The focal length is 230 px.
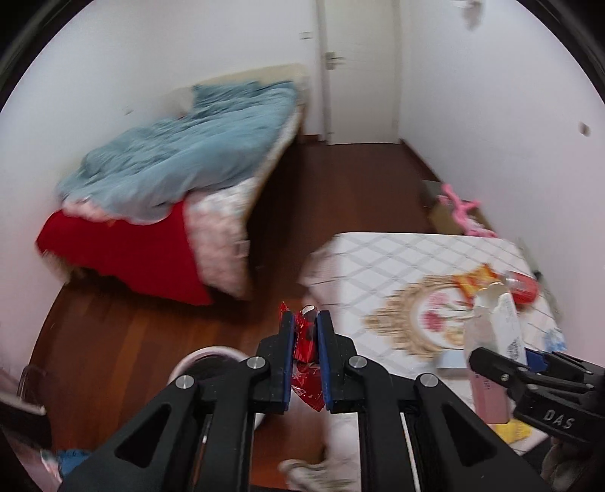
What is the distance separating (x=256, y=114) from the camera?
1.295 metres

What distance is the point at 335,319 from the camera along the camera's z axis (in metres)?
0.417

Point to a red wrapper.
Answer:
(303,341)

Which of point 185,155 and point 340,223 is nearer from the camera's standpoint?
point 185,155

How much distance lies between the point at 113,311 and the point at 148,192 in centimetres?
84.6

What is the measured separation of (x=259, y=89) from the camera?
184.9 centimetres

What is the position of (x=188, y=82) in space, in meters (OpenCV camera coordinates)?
(-1.332, -1.999, 1.849)

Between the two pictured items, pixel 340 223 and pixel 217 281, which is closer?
pixel 217 281

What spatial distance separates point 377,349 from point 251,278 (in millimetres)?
794

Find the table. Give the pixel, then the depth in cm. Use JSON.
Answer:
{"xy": [378, 257], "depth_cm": 50.6}

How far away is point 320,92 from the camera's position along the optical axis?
2.023 metres

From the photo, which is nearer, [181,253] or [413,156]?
[181,253]

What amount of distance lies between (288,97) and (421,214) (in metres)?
1.428

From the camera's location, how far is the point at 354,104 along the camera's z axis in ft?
6.678

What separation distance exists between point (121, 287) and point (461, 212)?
6.548 ft

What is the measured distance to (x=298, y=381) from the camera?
10.3 cm

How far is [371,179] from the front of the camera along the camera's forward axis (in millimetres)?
1709

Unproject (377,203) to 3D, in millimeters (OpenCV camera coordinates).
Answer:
(484, -351, 1453)

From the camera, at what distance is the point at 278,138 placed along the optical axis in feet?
3.666
